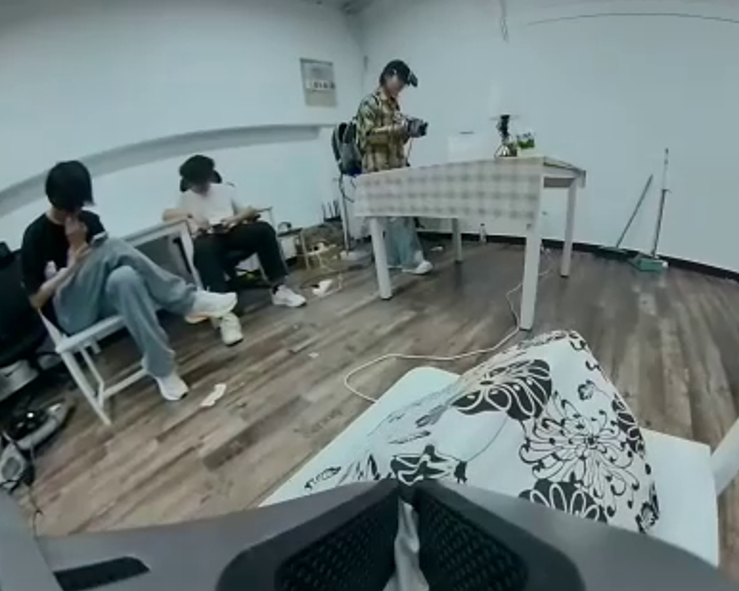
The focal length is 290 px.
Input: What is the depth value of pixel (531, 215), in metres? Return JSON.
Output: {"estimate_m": 1.001}
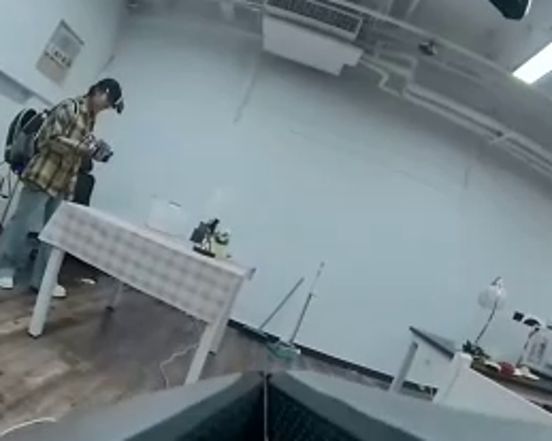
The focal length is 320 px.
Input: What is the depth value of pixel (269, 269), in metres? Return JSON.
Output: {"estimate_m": 3.226}
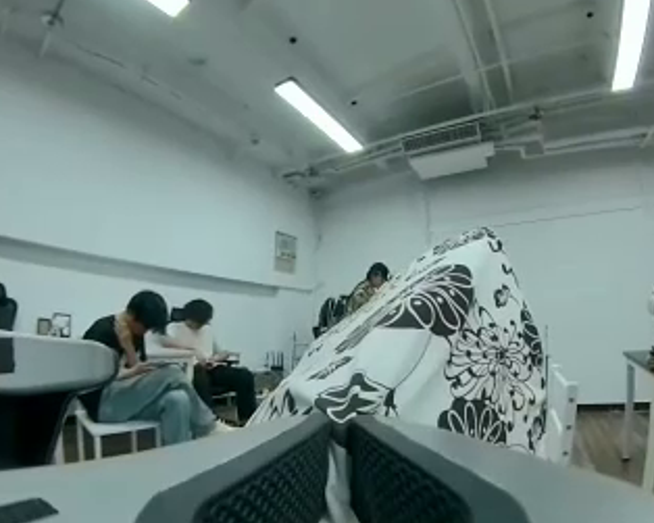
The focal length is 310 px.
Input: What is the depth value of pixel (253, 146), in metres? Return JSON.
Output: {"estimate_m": 3.775}
